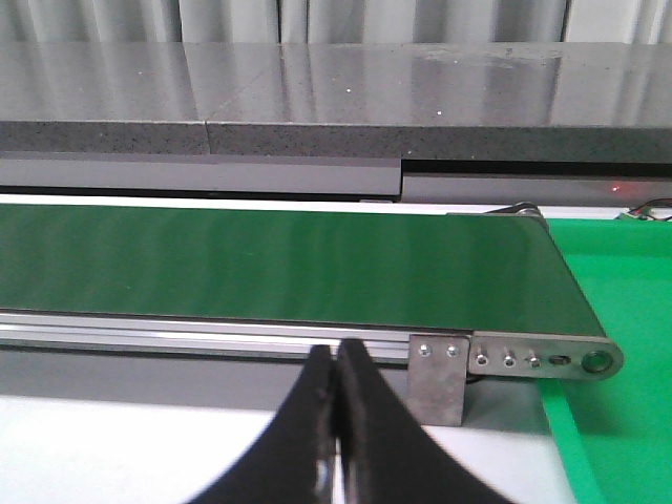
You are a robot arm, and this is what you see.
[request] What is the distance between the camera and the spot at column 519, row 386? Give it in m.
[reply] Depth: 0.342 metres.
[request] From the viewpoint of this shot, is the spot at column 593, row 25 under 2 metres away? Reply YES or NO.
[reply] YES
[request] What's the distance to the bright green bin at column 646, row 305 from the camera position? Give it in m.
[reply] The depth is 0.413 metres.
